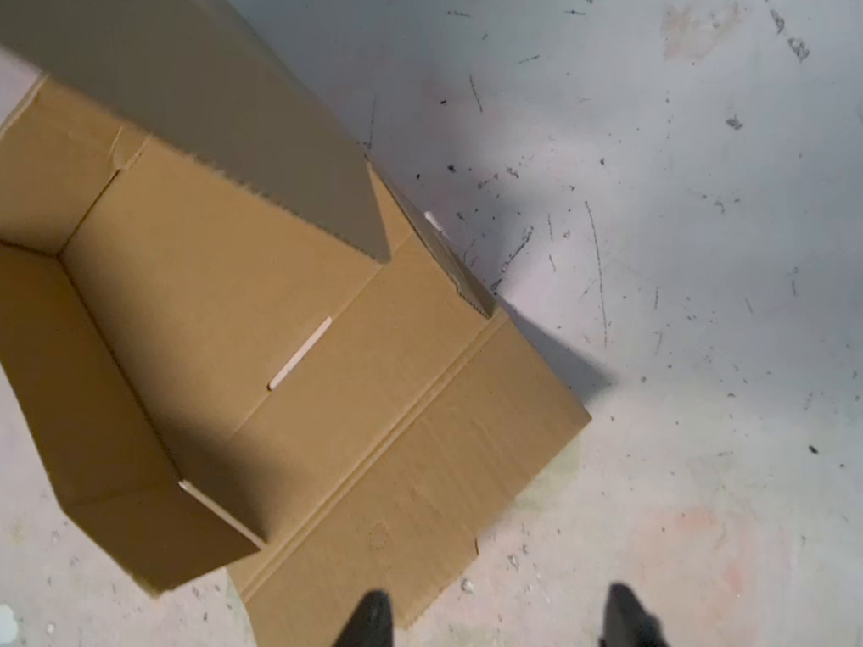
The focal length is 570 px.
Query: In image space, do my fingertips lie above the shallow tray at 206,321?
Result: No.
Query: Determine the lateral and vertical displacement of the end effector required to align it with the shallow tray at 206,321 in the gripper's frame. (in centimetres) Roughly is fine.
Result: Move 13 centimetres to the left and 4 centimetres down.
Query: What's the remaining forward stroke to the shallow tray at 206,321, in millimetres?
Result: About 165 millimetres along the axis.
